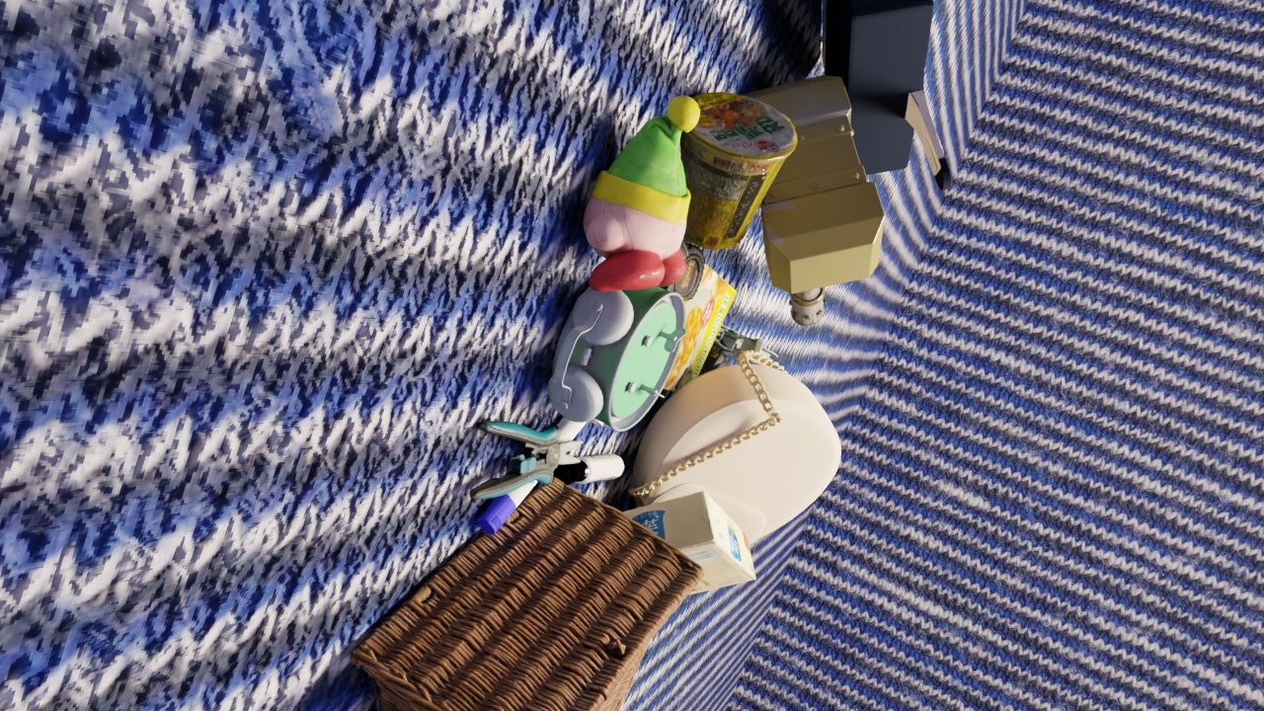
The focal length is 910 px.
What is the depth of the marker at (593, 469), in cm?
85.7
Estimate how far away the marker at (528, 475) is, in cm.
74.9
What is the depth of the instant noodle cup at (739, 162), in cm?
77.6
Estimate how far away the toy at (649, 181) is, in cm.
66.8
